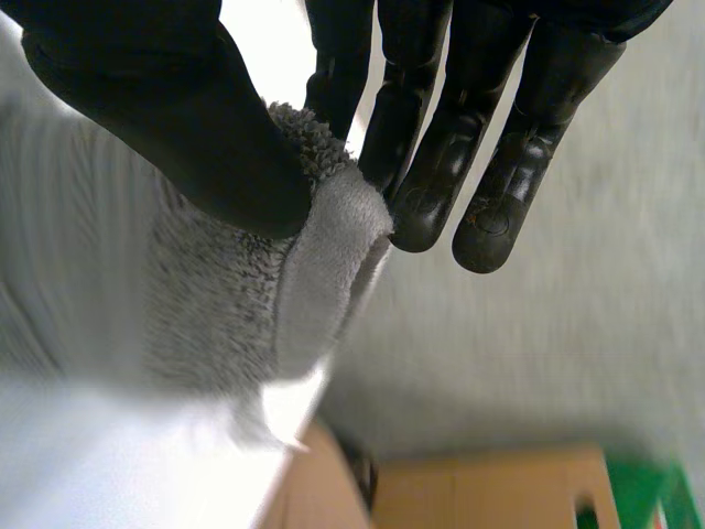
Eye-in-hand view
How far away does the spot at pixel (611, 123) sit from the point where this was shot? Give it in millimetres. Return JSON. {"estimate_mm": 547}
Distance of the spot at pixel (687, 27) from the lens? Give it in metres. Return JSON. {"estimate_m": 0.481}
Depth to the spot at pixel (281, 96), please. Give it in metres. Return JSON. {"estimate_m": 0.511}
